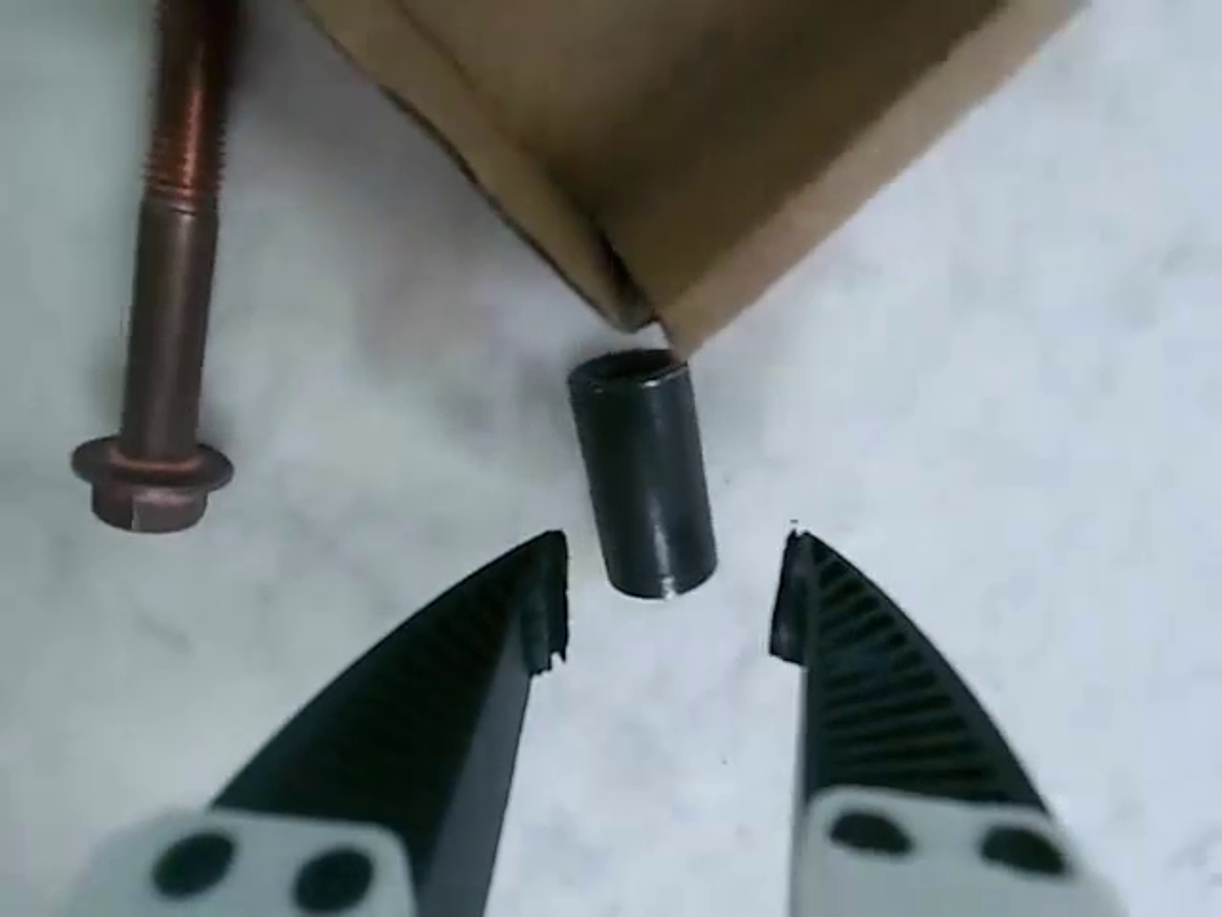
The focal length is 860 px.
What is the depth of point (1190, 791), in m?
0.176
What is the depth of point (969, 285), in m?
0.138
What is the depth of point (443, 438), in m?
0.141
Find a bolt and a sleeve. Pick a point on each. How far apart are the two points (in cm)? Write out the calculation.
Bolt: pixel (168, 251), depth ~ 12.4 cm
Sleeve: pixel (644, 469), depth ~ 13.2 cm
Gap across the image ~ 7.5 cm
Depth gap = 13.2 - 12.4 = 0.8 cm
Total distance = sqrt(gap across the image**2 + depth gap**2) = sqrt(7.5**2 + 0.8**2) = 7.5 cm
